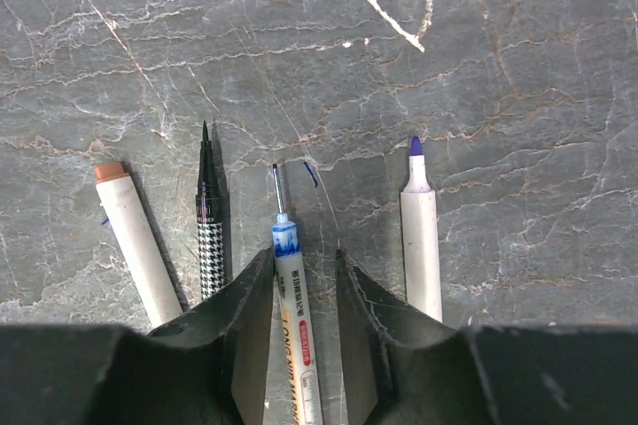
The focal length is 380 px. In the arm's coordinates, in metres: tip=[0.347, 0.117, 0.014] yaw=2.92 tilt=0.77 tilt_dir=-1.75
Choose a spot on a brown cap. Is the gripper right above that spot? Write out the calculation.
Brown cap: pixel (108, 172)
Where the gripper would land: (304, 256)
Error right in the picture ~ -0.076 m
Error up in the picture ~ 0.032 m
Picture right, in the arm's axes = (cos(yaw), sin(yaw)) = (cos(2.92), sin(2.92)) = (-0.976, 0.220)
Picture up, in the arm's axes = (-sin(yaw), cos(yaw)) = (-0.220, -0.976)
Move = error right * picture right + error up * picture up = -0.076 * (-0.976, 0.220) + 0.032 * (-0.220, -0.976) = (0.067, -0.048) m
Target = tip + move = (0.347, 0.117) + (0.067, -0.048) = (0.414, 0.069) m
Length of the move = sqrt(0.067**2 + (-0.048)**2) = 0.082 m
Lined up (within 0.02 m)? 0.082 >= 0.02, so no
